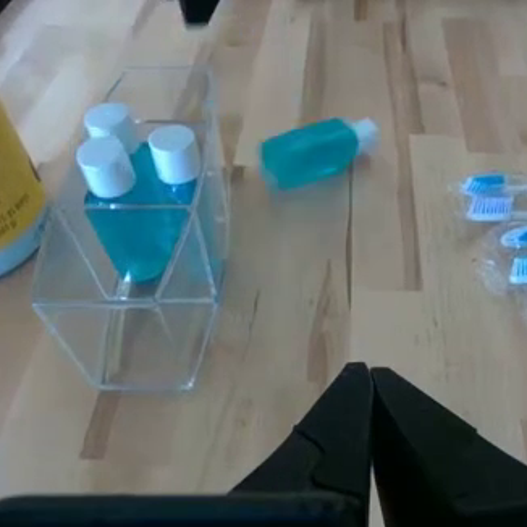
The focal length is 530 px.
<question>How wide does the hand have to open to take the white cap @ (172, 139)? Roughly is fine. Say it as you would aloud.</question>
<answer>Twenty-one millimetres</answer>
